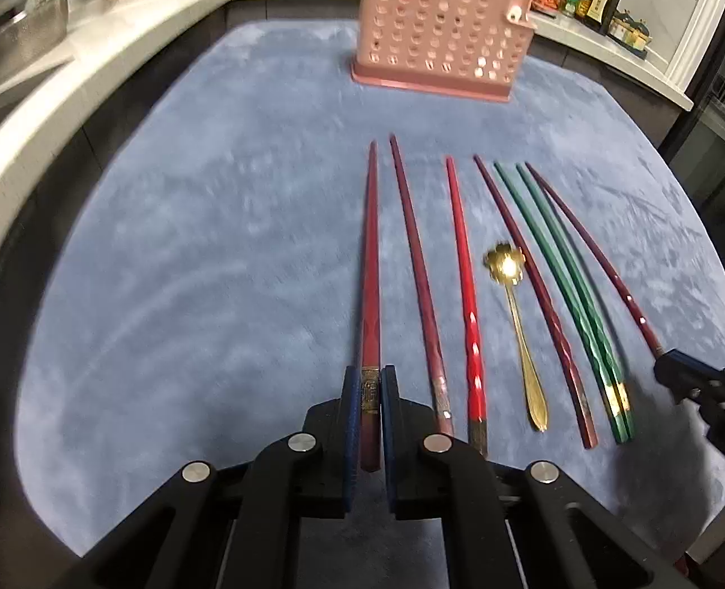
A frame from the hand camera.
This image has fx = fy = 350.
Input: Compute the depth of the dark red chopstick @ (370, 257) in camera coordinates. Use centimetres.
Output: 20.6 centimetres
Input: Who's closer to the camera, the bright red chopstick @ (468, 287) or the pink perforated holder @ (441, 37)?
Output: the bright red chopstick
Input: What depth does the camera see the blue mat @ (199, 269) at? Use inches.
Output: 7.6 inches
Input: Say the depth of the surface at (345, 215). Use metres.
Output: 0.223 metres
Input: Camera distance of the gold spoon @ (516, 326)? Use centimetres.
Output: 19.5 centimetres
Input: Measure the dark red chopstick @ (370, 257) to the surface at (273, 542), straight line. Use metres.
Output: 0.175 metres
